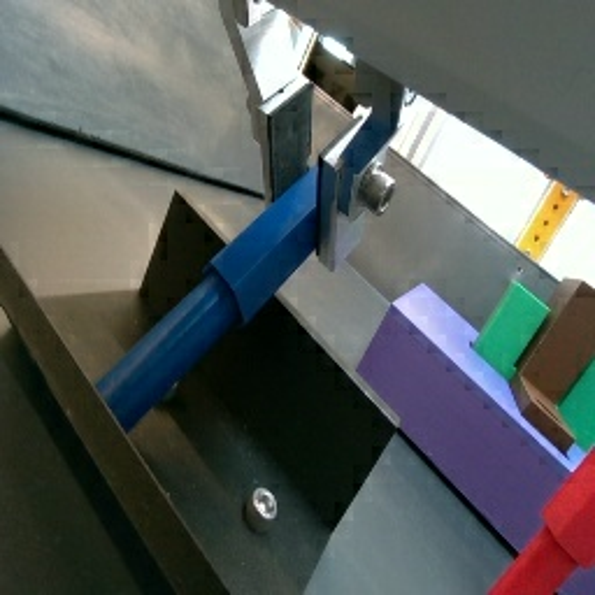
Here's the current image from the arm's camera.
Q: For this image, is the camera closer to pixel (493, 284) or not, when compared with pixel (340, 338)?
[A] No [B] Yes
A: A
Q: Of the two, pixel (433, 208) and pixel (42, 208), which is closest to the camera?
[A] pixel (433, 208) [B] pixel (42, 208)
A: B
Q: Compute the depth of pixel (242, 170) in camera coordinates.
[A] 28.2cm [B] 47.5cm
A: B
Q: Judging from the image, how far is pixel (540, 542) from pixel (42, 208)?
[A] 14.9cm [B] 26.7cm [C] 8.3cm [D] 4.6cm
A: B
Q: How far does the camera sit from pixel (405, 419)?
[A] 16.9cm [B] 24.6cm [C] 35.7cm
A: B
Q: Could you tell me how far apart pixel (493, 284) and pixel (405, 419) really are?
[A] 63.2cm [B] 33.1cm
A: B
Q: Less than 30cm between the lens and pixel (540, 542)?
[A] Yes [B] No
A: A
